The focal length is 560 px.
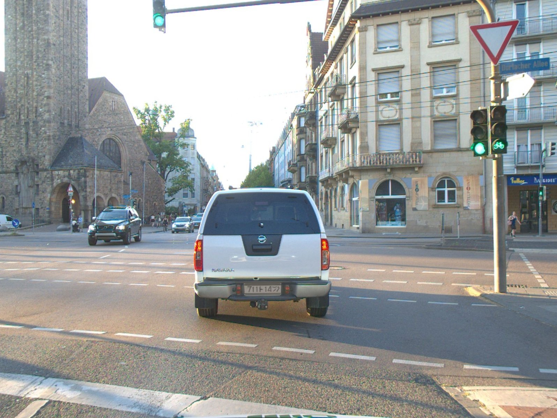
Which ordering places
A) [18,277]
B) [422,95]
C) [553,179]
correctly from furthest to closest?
[422,95] → [553,179] → [18,277]

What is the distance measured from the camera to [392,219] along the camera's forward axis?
4166 centimetres

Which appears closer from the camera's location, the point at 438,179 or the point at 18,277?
the point at 18,277

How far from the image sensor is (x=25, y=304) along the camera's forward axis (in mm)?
9165

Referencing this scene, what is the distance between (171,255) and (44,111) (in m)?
54.7

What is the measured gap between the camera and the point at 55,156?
66953 mm

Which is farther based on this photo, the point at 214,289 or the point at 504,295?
the point at 504,295

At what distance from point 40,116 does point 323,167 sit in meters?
34.5

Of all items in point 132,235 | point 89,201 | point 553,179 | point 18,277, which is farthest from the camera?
point 89,201

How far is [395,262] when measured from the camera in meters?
15.3

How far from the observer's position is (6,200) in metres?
68.5

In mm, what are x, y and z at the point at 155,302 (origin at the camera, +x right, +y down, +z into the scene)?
(-2031, 1466, 9214)

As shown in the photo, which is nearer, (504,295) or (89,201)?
(504,295)

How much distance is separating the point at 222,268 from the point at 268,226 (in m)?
0.75

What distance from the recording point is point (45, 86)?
66.4 m

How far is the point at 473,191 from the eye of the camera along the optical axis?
3923cm

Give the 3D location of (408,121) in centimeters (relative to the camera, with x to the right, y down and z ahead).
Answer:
(935, -605, 4080)

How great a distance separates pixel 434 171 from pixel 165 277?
1220 inches

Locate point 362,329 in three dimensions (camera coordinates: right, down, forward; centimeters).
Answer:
(104, 142, 701)

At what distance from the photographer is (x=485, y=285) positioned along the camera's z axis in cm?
1080

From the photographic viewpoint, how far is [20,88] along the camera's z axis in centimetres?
6805

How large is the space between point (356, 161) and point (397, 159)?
292cm

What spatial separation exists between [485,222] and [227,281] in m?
35.3
